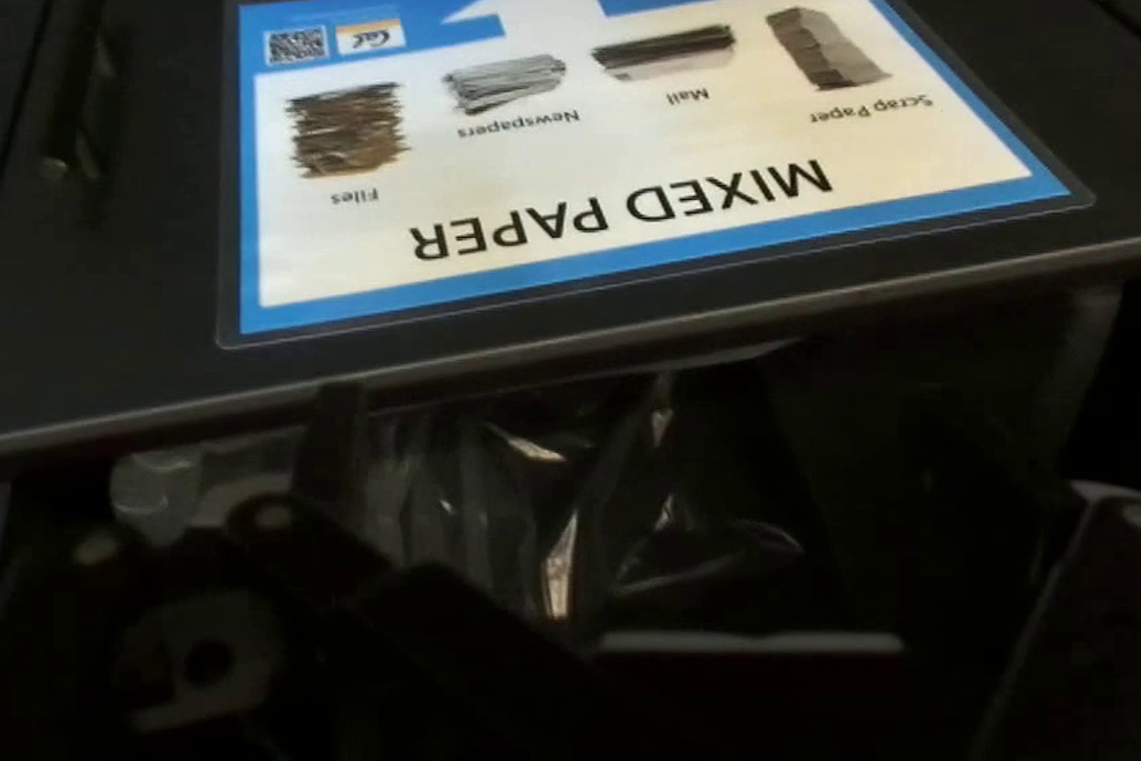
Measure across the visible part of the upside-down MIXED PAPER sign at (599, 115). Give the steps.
True span ≈ 28.1 cm
Edges: (237, 171), (945, 62)
Span in the image = √((945 − 237)² + (171 − 62)²) = 716 px
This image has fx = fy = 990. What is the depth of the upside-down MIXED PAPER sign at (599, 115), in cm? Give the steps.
Distance = focal length × true span ÷ span in the image = 990 × 28.1 ÷ 716 = 38.9 cm
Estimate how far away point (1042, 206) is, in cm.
32.8
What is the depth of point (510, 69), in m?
0.42
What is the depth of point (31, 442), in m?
0.30
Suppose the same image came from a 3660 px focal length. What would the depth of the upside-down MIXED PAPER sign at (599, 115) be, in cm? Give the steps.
Distance = focal length × true span ÷ span in the image = 3660 × 28.1 ÷ 716 = 143.6 cm
